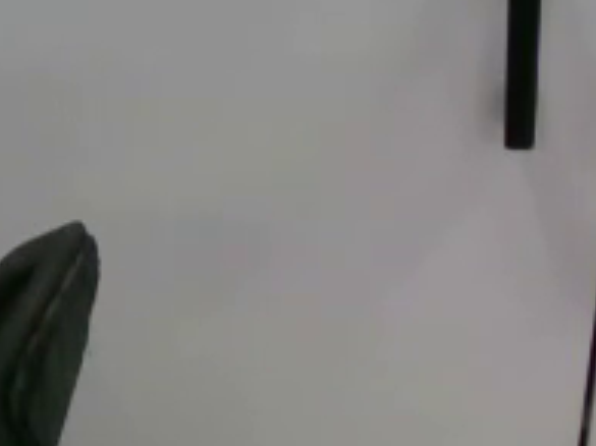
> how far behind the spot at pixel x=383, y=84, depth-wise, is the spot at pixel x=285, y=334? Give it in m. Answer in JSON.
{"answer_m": 0.089}
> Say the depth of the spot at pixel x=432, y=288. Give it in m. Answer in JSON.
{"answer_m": 0.459}
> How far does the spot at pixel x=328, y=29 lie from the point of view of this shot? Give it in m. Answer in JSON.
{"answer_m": 0.389}
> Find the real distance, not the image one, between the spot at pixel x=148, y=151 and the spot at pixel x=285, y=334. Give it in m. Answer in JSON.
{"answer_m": 0.115}
